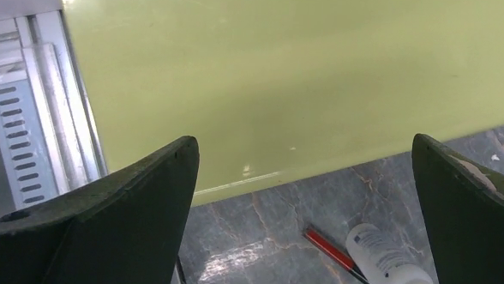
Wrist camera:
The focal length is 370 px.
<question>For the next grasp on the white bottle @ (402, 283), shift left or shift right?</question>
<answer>right</answer>
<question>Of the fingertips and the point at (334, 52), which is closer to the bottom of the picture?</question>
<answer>the fingertips</answer>
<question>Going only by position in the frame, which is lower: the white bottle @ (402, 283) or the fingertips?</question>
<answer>the white bottle @ (402, 283)</answer>
